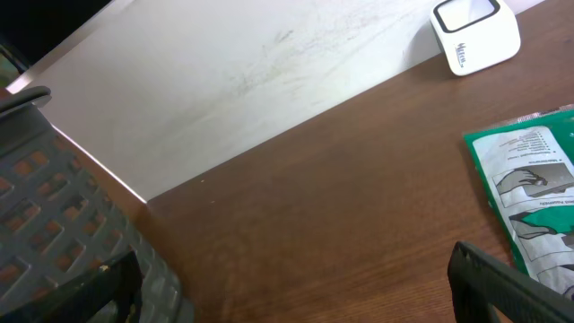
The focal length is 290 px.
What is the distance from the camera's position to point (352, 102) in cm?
57.5

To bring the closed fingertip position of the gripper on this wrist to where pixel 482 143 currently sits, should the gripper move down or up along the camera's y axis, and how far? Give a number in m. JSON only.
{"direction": "up", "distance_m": 0.054}

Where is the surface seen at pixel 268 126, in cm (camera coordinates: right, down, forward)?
(-4.2, -7.8, 63.5)

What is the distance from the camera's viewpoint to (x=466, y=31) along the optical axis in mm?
416

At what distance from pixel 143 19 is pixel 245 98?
0.23 meters

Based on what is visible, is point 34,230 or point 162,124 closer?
point 34,230

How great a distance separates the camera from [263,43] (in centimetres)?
55.0

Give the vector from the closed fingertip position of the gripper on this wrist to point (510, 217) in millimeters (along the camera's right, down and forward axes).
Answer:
(176, 10, 132)

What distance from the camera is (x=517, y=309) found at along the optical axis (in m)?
0.06

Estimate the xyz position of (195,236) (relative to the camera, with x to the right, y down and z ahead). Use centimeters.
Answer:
(-15.6, 12.6, 49.2)

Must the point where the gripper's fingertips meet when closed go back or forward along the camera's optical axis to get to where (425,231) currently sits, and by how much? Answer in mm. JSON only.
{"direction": "forward", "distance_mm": 179}

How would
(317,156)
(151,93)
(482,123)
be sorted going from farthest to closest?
1. (151,93)
2. (317,156)
3. (482,123)

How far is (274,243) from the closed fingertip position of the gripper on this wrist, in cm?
28.7

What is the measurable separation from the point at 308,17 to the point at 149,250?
0.46m

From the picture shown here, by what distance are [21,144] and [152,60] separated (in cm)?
37.3

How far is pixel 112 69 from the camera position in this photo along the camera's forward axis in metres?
0.59

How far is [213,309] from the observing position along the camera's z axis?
337 millimetres

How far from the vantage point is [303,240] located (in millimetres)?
350

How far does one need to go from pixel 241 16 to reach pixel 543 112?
1.542 ft

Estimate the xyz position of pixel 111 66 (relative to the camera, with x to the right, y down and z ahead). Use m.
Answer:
(-0.357, -0.192, 0.584)

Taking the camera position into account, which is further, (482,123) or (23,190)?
(482,123)

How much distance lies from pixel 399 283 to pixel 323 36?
0.45 meters

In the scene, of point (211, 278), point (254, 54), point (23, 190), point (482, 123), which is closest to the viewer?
point (23, 190)

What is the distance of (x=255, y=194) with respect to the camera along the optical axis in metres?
0.50

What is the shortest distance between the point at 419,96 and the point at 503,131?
184 mm

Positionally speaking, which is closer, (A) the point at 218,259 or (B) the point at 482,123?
(B) the point at 482,123

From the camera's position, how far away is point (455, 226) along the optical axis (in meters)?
0.26
